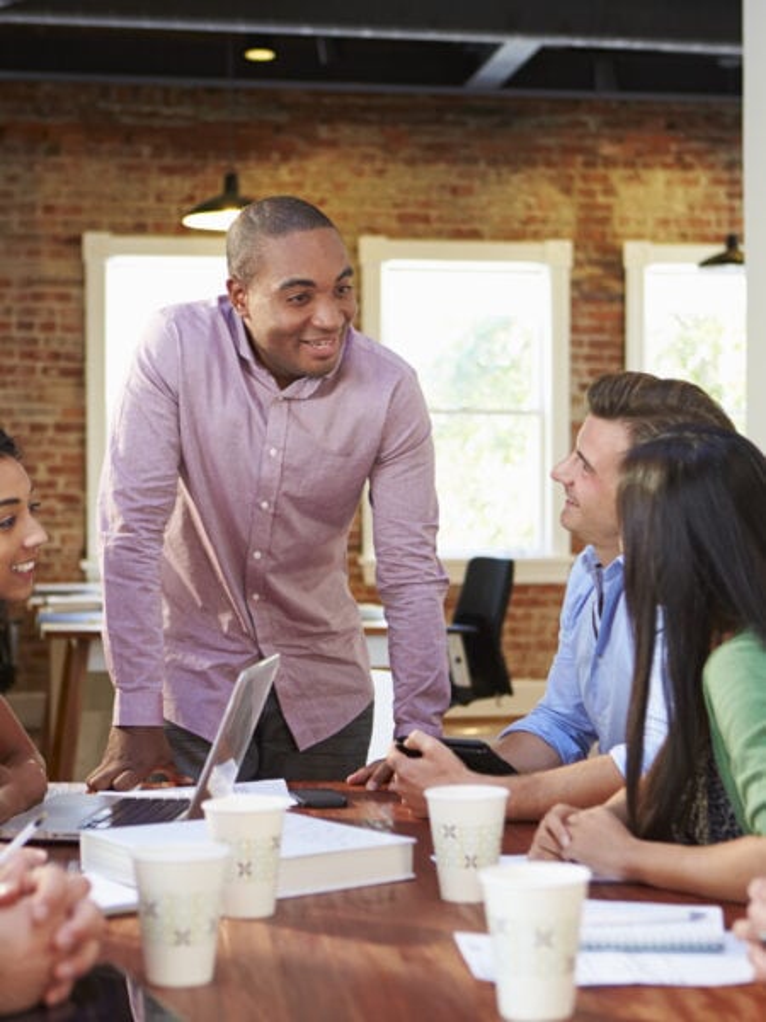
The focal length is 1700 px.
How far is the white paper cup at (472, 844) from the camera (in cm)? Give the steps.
Endpoints: (466, 784), (466, 904)
Actual size: about 11.6 cm
Size in pixels = 904 - 784 = 120 px
Depth = focal length * actual size / size in pixels = 1700 * 11.6 / 120 = 164.3 cm
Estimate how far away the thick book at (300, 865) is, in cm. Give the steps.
Endpoints: (83, 871), (415, 842)
Actual size: about 34.3 cm
Size in pixels = sqrt((415 - 83)^2 + (871 - 842)^2) = 333 px
Depth = focal length * actual size / size in pixels = 1700 * 34.3 / 333 = 175.1 cm
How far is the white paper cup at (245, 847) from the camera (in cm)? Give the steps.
Endpoints: (245, 793), (235, 918)
Actual size: about 11.5 cm
Size in pixels = sqrt((245 - 235)^2 + (918 - 793)^2) = 125 px
Depth = focal length * actual size / size in pixels = 1700 * 11.5 / 125 = 156.4 cm
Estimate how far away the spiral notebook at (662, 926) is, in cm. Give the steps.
Endpoints: (581, 927), (725, 930)
Actual size: about 12.8 cm
Size in pixels = sqrt((725 - 581)^2 + (930 - 927)^2) = 144 px
Depth = focal length * actual size / size in pixels = 1700 * 12.8 / 144 = 151.1 cm
